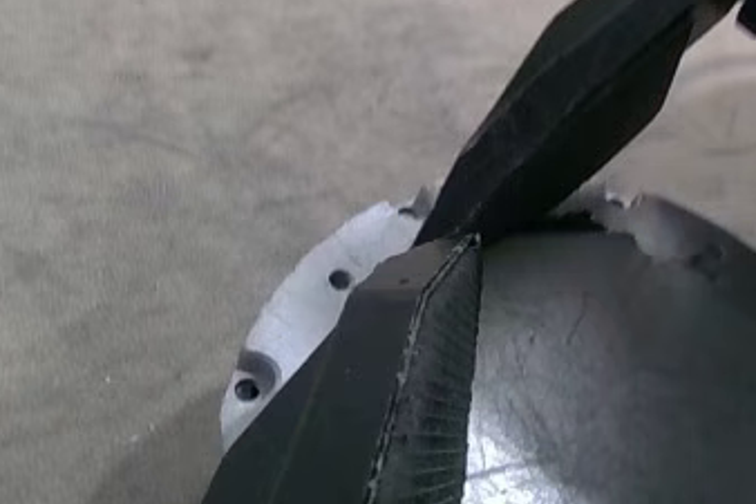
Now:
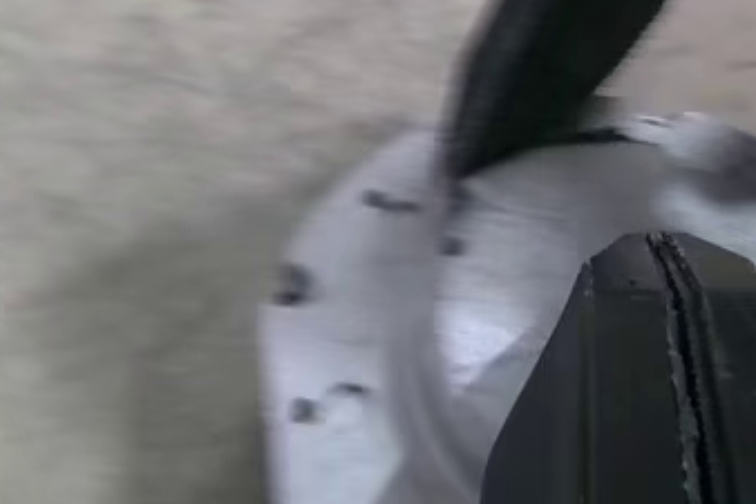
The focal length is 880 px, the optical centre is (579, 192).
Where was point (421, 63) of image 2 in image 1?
[402, 135]
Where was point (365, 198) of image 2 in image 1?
[331, 280]
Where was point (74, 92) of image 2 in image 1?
[56, 147]
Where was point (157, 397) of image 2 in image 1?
[108, 467]
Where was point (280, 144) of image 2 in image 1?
[255, 211]
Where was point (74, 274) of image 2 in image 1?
[37, 334]
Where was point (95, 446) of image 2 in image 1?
out of view
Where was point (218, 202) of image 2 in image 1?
[187, 268]
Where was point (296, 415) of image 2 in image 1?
hidden
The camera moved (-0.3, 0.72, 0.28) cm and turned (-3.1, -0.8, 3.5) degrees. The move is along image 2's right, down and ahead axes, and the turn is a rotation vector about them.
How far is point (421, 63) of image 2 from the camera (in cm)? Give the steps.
In image 1: (402, 135)
Lens distortion: small
Corrected for the turn = (402, 135) rotated by (3.1, 0.8, -3.5) degrees = (409, 98)
Shift in y = 98 − 63 = 35 px
Pixels from centre = 98 − 192 = -94 px
Depth = (focal length × move down − pixels from centre × move ahead) / shift = (880 × 0.72 − (-94) × 0.28) / 35 = (633.6 − (-26.32)) / 35 = 659.92 / 35 = 18.9 cm
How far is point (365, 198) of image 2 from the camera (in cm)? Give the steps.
In image 1: (331, 280)
Lens distortion: small
Corrected for the turn = (331, 280) rotated by (3.1, 0.8, -3.5) degrees = (350, 246)
Shift in y = 246 − 198 = 48 px
Pixels from centre = 246 − 192 = 54 px
Depth = (focal length × move down − pixels from centre × move ahead) / shift = (880 × 0.72 − 54 × 0.28) / 48 = (633.6 − 15.12) / 48 = 618.48 / 48 = 12.9 cm
